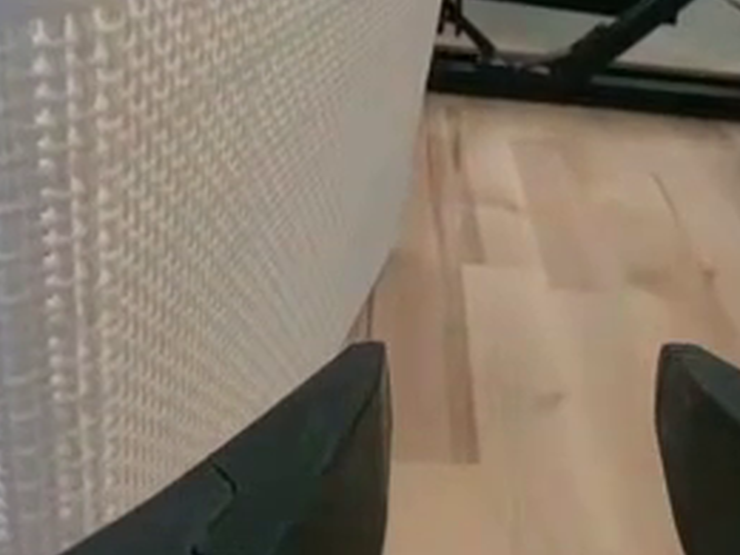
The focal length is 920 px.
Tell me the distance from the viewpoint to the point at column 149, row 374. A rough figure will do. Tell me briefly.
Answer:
The point at column 149, row 374 sits about 0.18 m away.
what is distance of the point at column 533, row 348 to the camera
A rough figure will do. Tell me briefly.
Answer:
It's roughly 0.39 m from the lens.
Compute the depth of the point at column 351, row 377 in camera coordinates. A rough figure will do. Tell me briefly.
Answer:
0.10 m or so.
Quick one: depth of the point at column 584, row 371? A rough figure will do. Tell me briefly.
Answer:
The depth is 0.38 m.
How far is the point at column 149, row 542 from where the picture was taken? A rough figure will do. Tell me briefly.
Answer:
The depth is 0.06 m.
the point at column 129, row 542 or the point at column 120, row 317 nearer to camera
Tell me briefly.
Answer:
The point at column 129, row 542, I think.
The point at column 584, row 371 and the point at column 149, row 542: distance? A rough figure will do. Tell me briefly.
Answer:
0.34 m
